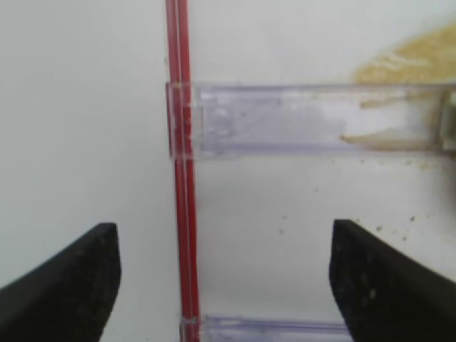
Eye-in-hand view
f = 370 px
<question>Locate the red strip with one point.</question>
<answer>column 182, row 181</answer>
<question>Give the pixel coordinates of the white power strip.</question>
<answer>white power strip not visible</answer>
